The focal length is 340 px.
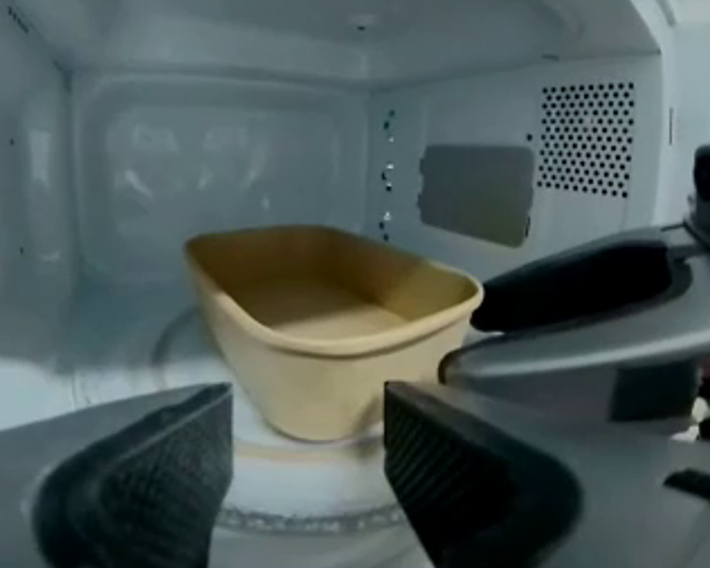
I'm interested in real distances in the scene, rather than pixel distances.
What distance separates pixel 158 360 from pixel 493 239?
0.799 ft

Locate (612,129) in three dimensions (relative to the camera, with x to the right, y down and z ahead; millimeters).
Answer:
(152, -83, 163)

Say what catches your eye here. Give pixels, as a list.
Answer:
- round glass turntable [302, 519]

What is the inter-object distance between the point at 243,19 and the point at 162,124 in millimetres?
121

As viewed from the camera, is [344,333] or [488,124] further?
[488,124]

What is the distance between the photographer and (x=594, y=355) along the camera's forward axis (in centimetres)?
9.0

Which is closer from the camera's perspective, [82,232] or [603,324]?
[603,324]

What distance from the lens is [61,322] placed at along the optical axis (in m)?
0.18

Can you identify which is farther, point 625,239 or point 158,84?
point 158,84

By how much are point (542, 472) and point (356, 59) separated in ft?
0.95

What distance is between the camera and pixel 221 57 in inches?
7.92

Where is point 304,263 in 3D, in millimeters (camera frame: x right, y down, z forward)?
(-39, -15, 261)

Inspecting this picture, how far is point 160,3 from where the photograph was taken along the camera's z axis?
0.13m

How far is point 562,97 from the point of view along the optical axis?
18.0cm

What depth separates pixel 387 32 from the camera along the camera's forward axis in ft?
0.66

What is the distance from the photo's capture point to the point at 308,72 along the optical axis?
9.75 inches

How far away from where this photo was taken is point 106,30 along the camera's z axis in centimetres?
12.4

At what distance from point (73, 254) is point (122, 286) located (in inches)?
2.09
